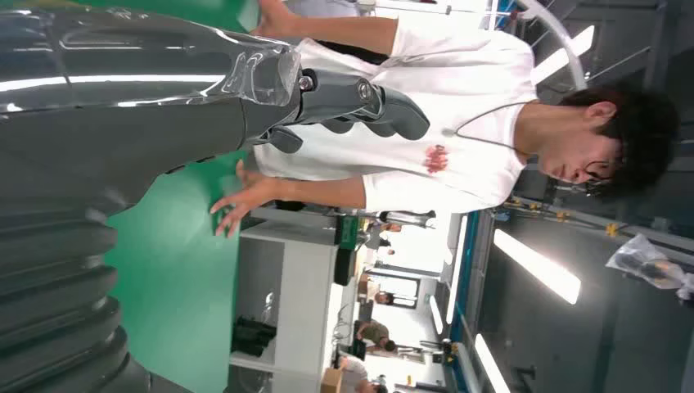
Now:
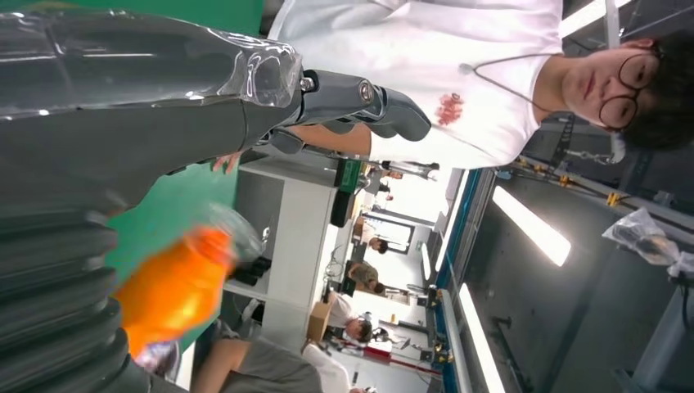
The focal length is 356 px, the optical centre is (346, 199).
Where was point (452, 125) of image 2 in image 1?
[441, 173]
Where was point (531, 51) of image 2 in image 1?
[506, 102]
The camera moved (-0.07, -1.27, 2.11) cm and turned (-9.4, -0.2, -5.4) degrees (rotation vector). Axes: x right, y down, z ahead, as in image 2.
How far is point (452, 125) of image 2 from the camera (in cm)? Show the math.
Match in image 1: (441, 173)
Lens distortion: small
With the camera's turn undone = (441, 173) rotated by (9.4, 0.2, 5.4) degrees = (449, 123)
Parallax in x = 449 - 452 = -3 px, too small to triangulate
Estimated depth ~ 81.2 cm
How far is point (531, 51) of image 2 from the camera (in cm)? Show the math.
Match in image 1: (506, 102)
Lens distortion: small
With the camera's turn undone = (506, 102) rotated by (9.4, 0.2, 5.4) degrees = (529, 53)
Parallax in x = 529 - 531 = -2 px, too small to triangulate
Estimated depth ~ 77.9 cm
